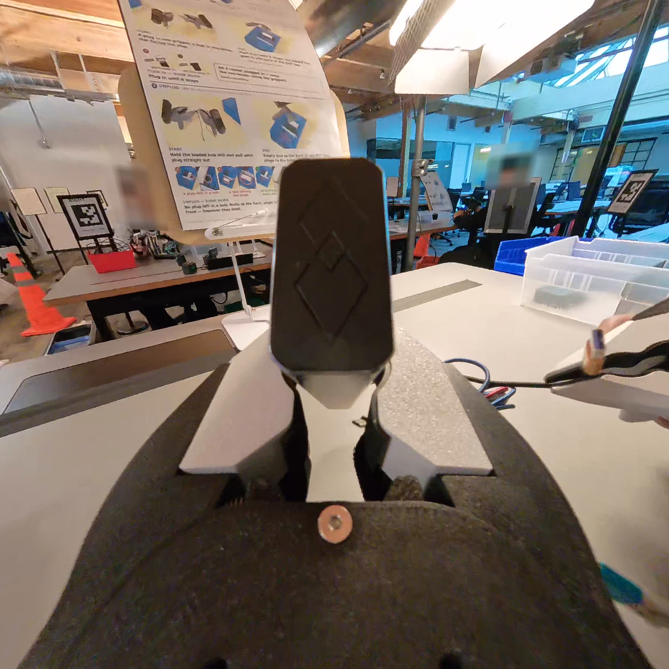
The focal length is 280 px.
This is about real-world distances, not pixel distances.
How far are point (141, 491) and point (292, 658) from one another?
0.04 meters

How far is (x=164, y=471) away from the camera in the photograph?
6.3 cm

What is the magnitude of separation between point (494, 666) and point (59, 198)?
2.97 meters

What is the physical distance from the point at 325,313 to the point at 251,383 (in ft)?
0.15

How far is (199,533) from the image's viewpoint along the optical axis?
4.9cm

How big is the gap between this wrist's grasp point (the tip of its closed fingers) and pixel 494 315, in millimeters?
450

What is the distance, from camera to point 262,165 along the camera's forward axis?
17.67 inches

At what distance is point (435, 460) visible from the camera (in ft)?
0.21

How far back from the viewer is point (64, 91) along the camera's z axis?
4483mm

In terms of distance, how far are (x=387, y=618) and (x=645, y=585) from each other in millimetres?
237

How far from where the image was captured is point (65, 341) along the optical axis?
163.6cm

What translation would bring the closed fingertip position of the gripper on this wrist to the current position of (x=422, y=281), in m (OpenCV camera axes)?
(0.216, -0.116, 0.540)

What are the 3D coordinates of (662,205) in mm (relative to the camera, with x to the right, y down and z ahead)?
(4147, -1634, 3544)

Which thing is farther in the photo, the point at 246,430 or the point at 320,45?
the point at 320,45

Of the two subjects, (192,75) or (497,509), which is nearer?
(497,509)

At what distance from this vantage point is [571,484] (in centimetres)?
22.0

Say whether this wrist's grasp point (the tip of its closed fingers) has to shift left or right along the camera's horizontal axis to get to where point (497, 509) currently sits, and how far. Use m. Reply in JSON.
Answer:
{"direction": "right", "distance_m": 0.033}

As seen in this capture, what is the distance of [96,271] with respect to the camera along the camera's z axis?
1.64m

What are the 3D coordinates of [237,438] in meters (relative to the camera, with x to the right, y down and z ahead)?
(-0.024, 0.026, 0.070)

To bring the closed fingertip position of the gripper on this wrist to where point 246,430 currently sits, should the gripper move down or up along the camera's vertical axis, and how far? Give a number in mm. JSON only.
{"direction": "down", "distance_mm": 40}

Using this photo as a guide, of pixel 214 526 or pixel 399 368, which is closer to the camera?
pixel 214 526

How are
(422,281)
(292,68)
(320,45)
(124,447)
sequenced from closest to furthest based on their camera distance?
(124,447) < (292,68) < (422,281) < (320,45)

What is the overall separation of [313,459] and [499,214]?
2.00 m

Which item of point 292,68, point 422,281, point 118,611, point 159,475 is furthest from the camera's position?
point 422,281

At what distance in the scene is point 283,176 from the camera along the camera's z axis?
61 mm

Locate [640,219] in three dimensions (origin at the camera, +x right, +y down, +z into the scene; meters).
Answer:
(4.046, -1.522, 3.710)

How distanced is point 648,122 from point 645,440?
781.6 centimetres
